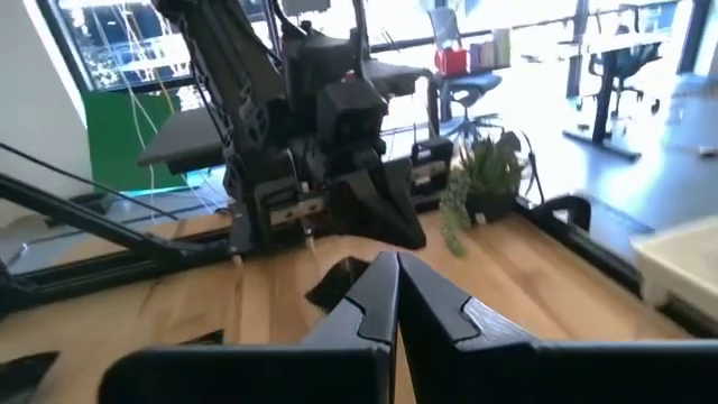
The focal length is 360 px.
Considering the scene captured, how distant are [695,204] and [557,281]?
2.363 meters

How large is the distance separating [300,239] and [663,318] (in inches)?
17.38

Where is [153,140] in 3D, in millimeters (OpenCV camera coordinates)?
(-596, -173, 1017)

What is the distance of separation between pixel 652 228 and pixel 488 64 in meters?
1.286

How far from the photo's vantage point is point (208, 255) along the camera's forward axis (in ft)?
1.751

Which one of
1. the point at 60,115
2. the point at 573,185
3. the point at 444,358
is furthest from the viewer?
the point at 60,115

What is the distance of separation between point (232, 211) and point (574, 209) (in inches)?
21.70

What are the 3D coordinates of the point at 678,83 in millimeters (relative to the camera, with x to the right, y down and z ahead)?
(3301, -1244, 3766)

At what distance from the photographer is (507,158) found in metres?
0.485

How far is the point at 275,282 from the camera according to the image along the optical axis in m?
0.477

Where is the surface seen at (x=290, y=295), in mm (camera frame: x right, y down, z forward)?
(-92, 117, 451)

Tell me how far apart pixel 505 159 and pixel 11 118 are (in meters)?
3.496

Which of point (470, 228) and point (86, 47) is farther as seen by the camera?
point (86, 47)

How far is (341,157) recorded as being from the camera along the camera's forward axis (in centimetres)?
31.2

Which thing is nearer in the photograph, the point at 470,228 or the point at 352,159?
the point at 352,159

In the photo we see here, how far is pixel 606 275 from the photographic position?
40.6 centimetres

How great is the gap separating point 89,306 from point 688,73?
5.320m

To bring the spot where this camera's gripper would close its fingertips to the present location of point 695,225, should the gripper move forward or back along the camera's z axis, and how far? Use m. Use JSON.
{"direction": "forward", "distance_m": 0.107}

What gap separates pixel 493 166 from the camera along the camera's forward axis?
1.595 ft

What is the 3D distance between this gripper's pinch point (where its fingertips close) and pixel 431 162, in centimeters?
25.2

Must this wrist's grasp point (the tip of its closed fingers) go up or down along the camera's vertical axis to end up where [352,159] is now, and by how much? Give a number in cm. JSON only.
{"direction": "up", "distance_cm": 5.5}

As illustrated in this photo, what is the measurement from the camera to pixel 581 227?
0.483 metres

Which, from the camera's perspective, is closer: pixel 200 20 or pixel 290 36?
pixel 290 36

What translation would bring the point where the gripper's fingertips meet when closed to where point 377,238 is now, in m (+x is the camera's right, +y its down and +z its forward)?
(0.000, 0.011, 0.183)

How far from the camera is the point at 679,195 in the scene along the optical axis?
216.4 cm

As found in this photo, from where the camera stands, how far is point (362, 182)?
291mm

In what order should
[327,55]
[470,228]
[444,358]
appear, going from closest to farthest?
1. [444,358]
2. [327,55]
3. [470,228]
